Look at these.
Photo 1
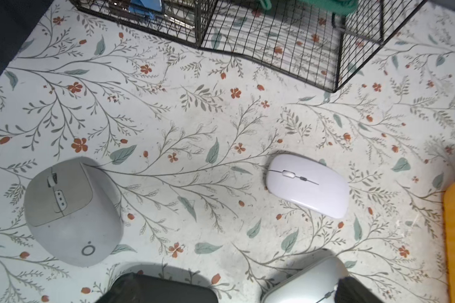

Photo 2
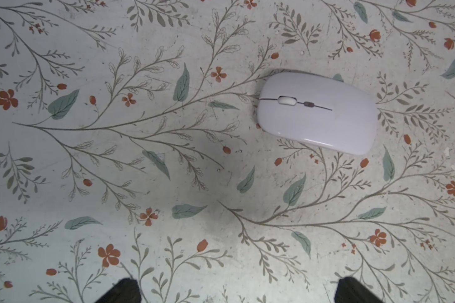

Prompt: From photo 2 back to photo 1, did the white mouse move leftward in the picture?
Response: Yes

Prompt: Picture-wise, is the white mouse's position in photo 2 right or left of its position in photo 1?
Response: Right

